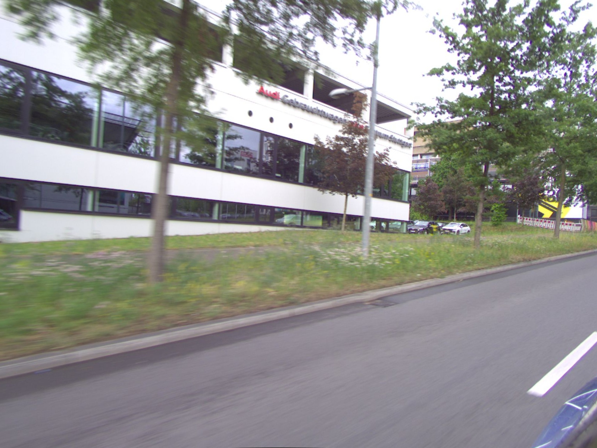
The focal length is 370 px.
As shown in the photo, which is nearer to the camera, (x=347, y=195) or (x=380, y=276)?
(x=380, y=276)

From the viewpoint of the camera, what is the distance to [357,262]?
9.08 m

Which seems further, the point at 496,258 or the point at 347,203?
the point at 347,203

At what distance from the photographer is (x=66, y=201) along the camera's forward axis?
1169 inches

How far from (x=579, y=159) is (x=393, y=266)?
18.2 m

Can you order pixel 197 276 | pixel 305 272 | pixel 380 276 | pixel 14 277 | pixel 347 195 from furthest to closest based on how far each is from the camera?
pixel 347 195 > pixel 380 276 > pixel 305 272 > pixel 197 276 > pixel 14 277

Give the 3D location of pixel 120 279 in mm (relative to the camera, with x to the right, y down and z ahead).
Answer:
(-2852, 851, 5805)

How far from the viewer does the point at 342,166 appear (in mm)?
19776

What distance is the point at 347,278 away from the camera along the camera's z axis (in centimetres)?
795

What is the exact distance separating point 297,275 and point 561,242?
17.4 m

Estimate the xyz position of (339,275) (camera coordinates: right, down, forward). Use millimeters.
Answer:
(853, 1040, 7811)

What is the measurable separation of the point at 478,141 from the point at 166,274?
1223 cm

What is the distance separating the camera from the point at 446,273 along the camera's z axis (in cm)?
983

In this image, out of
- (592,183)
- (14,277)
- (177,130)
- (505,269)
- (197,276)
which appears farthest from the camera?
(592,183)

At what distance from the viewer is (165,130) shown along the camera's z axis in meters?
5.80

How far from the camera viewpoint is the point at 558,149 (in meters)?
23.2

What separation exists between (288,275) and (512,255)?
10.1m

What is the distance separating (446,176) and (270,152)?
37.4 m

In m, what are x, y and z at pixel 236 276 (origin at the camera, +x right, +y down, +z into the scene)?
(-1.18, 0.95, 6.95)

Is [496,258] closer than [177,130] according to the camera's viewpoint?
No

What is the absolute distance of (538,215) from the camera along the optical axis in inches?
2097

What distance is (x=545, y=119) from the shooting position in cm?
1247

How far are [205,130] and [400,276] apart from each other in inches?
212
